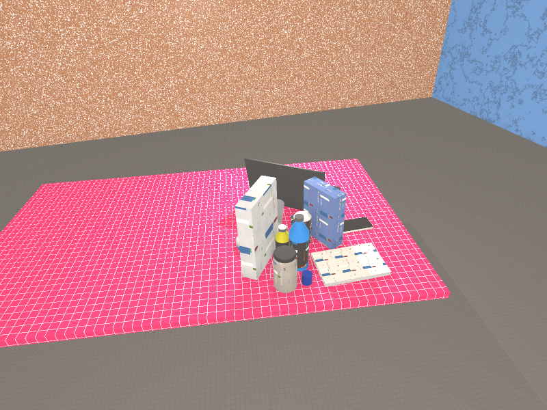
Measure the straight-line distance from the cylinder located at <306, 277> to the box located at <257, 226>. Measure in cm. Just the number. 23.4
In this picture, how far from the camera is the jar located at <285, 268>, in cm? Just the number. 109.6
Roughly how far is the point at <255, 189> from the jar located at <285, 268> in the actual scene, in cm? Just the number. 26.7
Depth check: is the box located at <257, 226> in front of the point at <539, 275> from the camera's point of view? Yep
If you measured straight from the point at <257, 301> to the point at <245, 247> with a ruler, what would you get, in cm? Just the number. 17.4
